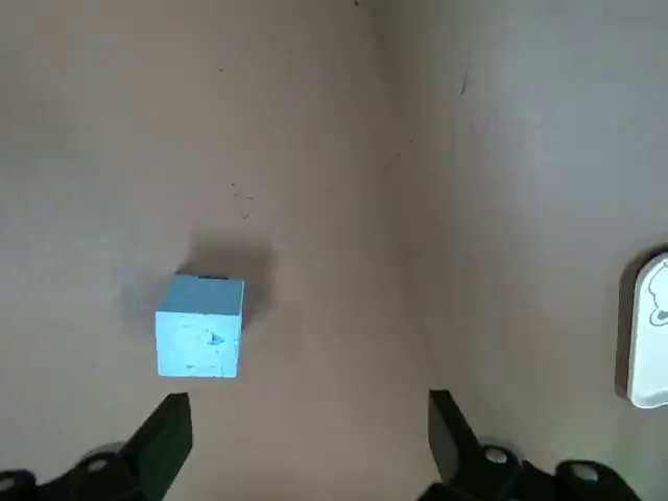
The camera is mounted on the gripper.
Compared with the fingertips, the blue block at pixel (201, 326) sits off to the side by 94 millimeters to the left.
Looking down the gripper's axis, the fingertips are behind the blue block at pixel (201, 326) by 152 millimeters.
